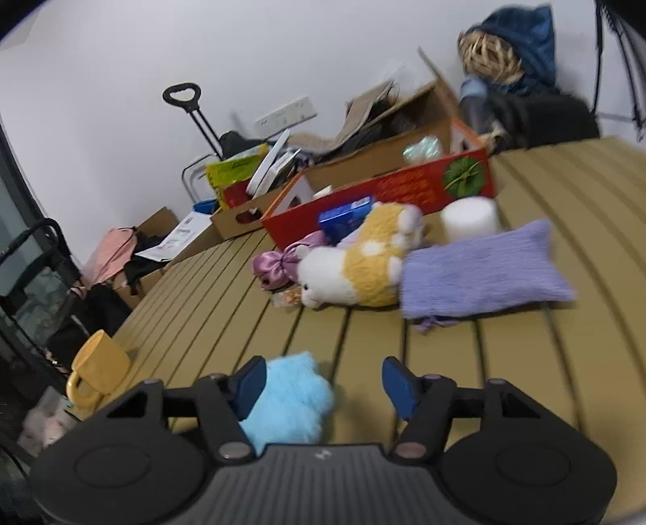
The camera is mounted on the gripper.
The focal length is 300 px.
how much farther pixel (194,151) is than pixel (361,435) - 100.0 centimetres
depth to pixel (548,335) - 16.6 centimetres
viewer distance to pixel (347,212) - 35.2 centimetres
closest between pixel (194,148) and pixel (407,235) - pixel (407,235)
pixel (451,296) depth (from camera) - 21.2 centimetres
